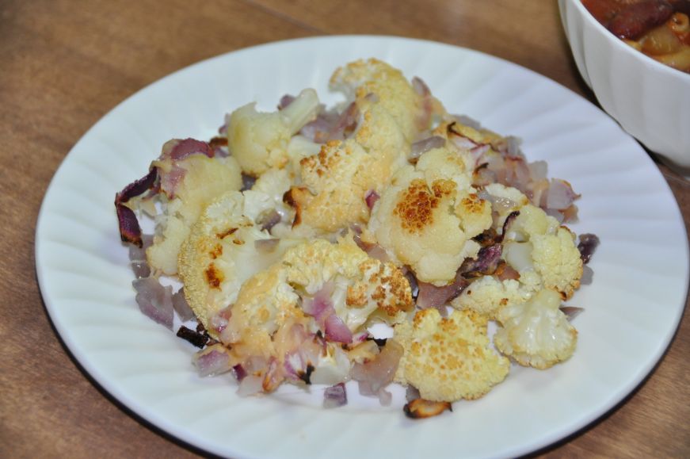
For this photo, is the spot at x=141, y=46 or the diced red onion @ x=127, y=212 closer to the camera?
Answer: the diced red onion @ x=127, y=212
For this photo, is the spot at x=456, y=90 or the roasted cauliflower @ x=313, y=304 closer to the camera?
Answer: the roasted cauliflower @ x=313, y=304
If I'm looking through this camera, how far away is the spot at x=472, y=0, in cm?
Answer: 59.2cm
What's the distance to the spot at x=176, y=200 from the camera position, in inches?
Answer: 17.8in
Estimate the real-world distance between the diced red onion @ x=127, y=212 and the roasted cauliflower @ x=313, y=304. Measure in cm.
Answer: 8.3cm
